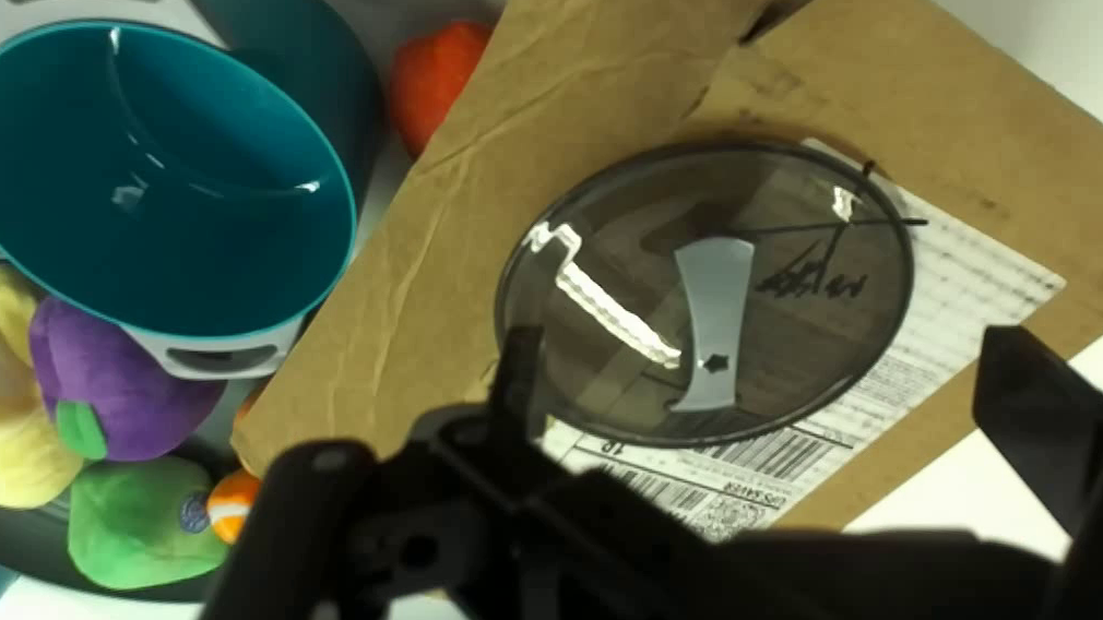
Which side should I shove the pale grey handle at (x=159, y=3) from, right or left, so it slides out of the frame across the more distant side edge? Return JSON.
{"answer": "left"}
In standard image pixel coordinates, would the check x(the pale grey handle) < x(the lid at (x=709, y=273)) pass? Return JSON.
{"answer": "yes"}
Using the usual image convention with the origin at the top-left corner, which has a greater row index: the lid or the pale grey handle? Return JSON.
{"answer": "the lid"}
